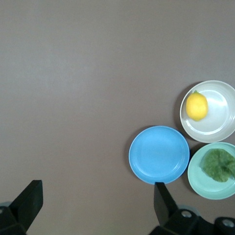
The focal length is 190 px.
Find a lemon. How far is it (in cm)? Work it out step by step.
Position in the image: (196, 106)
Opposite edges: (197, 92), (197, 121)
Apparent size = 121 - 92 = 29 px
Physical size: about 8.6 cm
Distance = focal length * physical size / apparent size = 190 * 8.6 / 29 = 56.3 cm
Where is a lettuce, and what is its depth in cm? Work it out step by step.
Position in the image: (220, 164)
Opposite edges: (212, 179), (232, 155)
Apparent size = sqrt((232 - 212)^2 + (179 - 155)^2) = 31 px
Physical size: about 10.0 cm
Distance = focal length * physical size / apparent size = 190 * 10.0 / 31 = 61.3 cm
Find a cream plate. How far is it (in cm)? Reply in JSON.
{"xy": [224, 114], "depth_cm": 61.3}
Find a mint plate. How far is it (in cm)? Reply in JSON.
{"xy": [207, 184], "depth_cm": 64.8}
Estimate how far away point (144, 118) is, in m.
0.63
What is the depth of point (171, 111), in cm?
62.3
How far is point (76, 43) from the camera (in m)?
0.60
